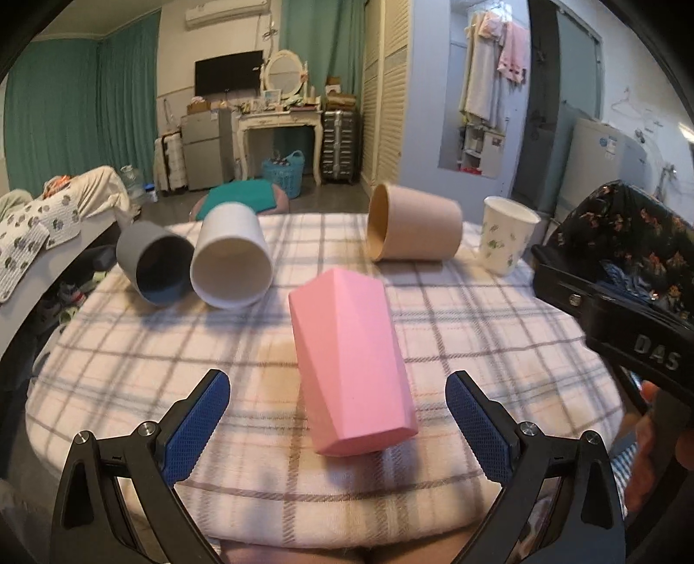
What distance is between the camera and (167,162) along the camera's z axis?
2.055m

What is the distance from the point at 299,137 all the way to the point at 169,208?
4.480ft

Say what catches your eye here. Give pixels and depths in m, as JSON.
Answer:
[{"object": "pink cup", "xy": [349, 365], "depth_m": 0.120}, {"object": "plaid desk", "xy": [477, 330], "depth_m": 0.212}, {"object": "white cup", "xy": [232, 258], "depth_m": 0.205}]

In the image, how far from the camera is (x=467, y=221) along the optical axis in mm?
1400

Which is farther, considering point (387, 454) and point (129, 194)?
point (129, 194)

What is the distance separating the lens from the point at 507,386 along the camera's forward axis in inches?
6.48

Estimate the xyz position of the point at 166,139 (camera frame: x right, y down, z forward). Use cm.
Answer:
(-165.6, -154.1, 186.5)

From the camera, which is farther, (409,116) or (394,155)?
(394,155)

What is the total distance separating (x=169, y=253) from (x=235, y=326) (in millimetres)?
123

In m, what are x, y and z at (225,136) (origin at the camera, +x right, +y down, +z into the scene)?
(-1.081, -1.569, 2.091)

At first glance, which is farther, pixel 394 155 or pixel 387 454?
pixel 394 155

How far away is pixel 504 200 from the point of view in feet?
0.904

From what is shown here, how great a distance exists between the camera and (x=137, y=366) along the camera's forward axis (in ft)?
0.549

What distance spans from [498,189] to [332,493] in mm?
1672

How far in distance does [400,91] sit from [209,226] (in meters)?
1.511

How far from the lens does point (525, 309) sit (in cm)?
23.6

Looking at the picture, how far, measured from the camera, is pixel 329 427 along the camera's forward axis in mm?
107

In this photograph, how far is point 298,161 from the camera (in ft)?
5.998
